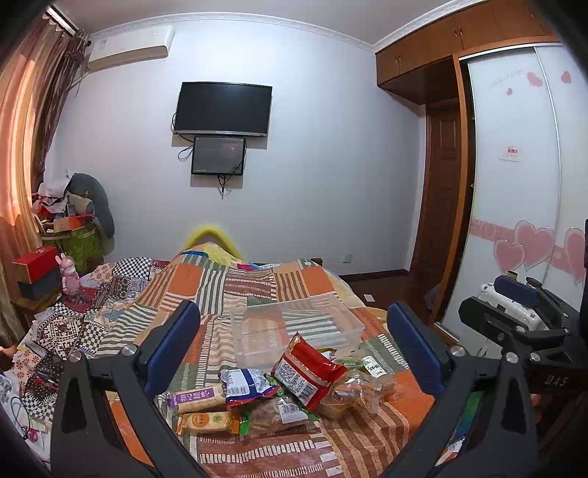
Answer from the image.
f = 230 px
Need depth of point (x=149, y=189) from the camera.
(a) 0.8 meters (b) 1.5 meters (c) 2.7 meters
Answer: (b)
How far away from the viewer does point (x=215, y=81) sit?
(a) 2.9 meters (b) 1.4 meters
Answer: (b)
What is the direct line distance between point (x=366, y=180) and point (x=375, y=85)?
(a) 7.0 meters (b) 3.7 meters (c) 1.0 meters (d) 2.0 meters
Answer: (c)
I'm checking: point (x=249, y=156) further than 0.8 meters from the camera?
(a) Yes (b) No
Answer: (a)
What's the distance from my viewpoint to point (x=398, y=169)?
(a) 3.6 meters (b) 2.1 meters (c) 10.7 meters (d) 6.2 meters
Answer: (b)
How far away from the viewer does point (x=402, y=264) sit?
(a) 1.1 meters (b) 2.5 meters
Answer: (b)
